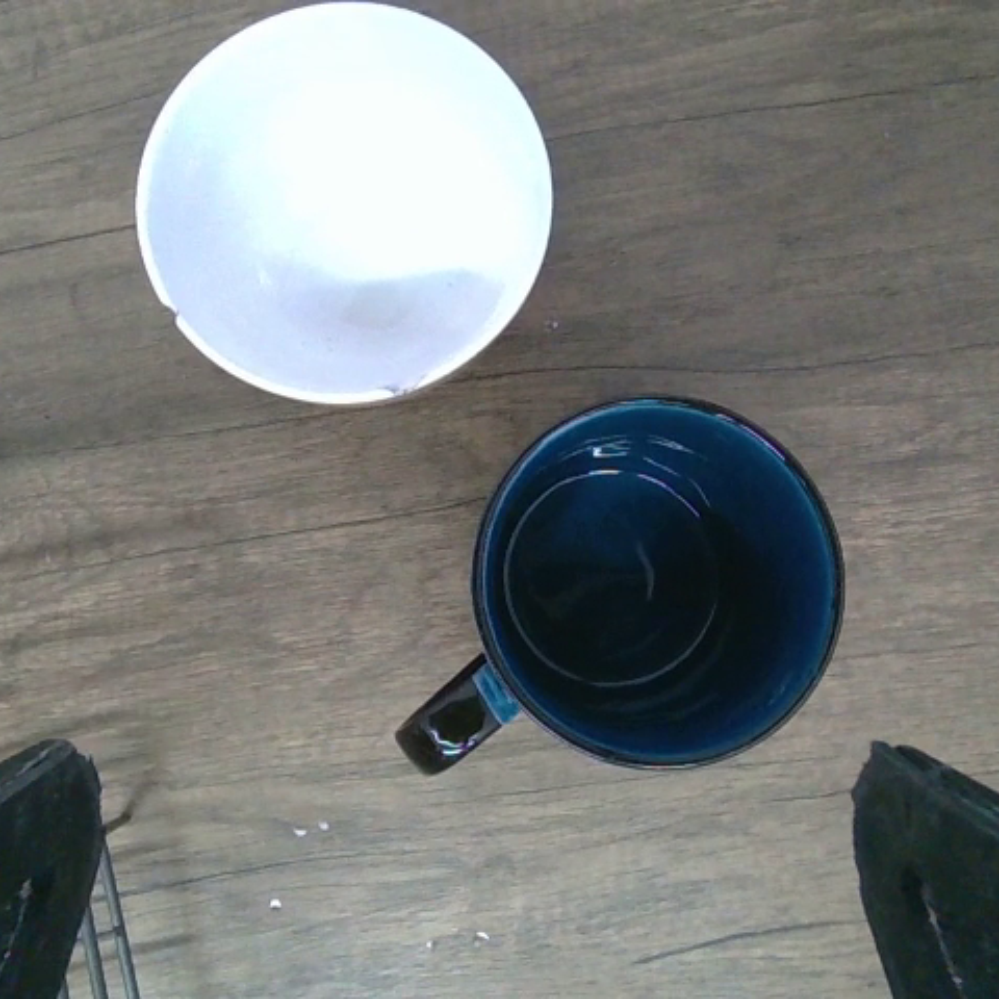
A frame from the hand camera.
**If arms enter from the left and right edges of the photo and the nearer arm always does the grasp, should the right arm take the dark blue mug seen at (656, 585)?
Options: yes | no**
yes

**Swinging the camera to the right, is the cream bowl seen at (346, 198) lost from view earlier or later than the middle of the current shot?
Options: earlier | later**
earlier

